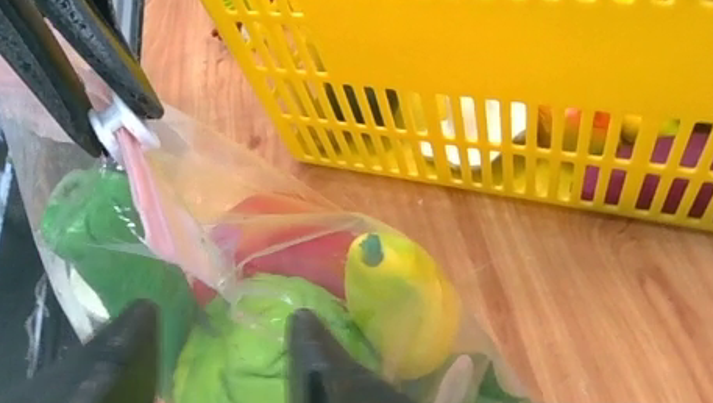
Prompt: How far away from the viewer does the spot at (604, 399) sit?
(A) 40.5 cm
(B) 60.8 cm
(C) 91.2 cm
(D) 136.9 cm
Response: A

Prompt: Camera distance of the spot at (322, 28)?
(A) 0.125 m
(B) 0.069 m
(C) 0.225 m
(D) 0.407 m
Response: D

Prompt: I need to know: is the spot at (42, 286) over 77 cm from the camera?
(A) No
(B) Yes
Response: A

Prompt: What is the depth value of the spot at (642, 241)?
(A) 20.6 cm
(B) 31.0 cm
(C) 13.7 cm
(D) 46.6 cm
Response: D

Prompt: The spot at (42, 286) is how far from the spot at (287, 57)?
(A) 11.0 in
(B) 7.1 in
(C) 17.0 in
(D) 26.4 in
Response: A

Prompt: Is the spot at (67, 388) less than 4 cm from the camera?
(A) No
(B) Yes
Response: A

